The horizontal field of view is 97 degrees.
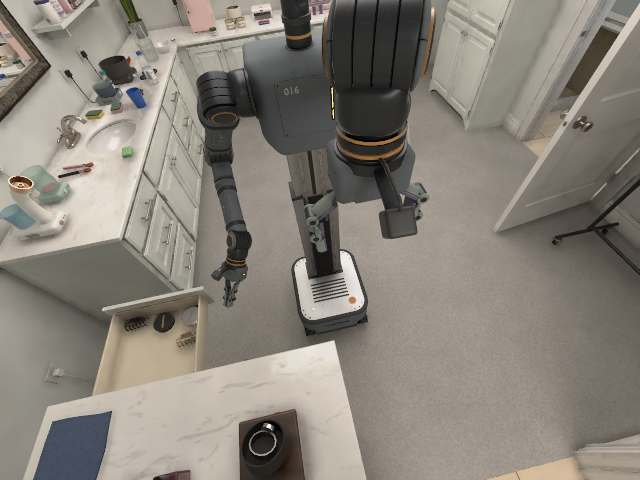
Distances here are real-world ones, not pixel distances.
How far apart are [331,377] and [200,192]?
239.2 cm

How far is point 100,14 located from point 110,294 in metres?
2.62

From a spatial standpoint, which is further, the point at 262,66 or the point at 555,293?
the point at 555,293

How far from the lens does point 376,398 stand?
154.8cm

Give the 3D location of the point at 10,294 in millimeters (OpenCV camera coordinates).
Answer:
(-1415, 249, 1289)

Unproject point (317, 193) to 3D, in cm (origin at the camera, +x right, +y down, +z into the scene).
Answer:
(-1.1, -20.0, 121.0)

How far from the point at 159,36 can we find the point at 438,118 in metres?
3.03

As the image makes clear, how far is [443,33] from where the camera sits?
2.91 metres

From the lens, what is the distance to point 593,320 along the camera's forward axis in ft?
5.57

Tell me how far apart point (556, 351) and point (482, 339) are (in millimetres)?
392

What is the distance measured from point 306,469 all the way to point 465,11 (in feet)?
11.39

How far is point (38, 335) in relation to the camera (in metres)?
1.38

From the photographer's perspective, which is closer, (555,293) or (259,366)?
(259,366)

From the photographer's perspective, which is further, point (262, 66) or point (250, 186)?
point (250, 186)

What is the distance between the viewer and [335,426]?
70.1cm

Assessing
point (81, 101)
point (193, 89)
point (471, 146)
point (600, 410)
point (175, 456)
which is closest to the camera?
point (175, 456)

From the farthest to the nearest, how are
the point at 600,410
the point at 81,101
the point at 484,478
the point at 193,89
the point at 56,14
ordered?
1. the point at 193,89
2. the point at 81,101
3. the point at 56,14
4. the point at 600,410
5. the point at 484,478

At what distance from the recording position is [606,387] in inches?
58.73

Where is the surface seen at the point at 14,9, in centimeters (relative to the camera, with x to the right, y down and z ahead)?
(-176.9, -133.5, 163.3)

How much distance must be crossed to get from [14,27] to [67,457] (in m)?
2.22

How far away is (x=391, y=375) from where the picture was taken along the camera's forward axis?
5.281 feet

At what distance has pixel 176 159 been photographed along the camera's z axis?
6.702 feet

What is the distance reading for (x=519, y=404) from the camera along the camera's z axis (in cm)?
147.8
